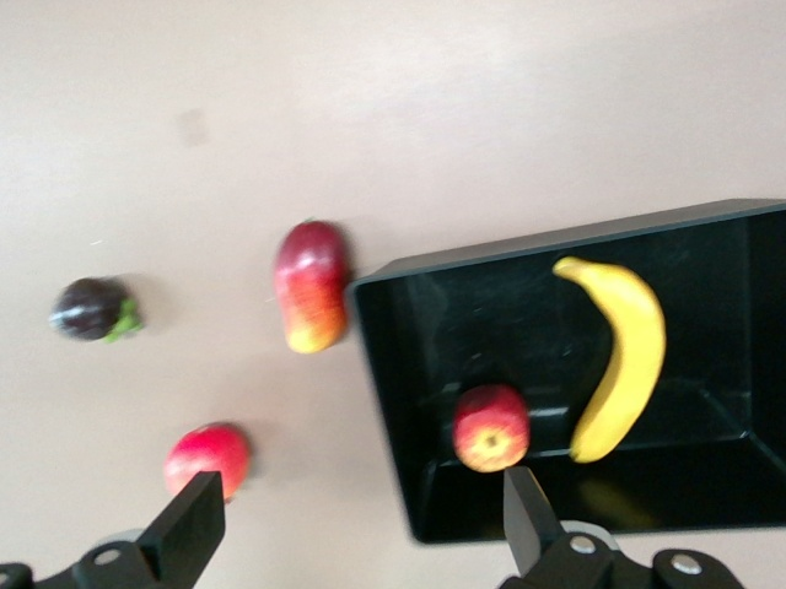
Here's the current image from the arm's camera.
To aim the arm at the banana at (618, 291), jog it 18.5 centimeters right and 5.0 centimeters up.
Compared with the fingertips, the red apple at (216, 447) sits off to the side by 17.1 centimeters left.
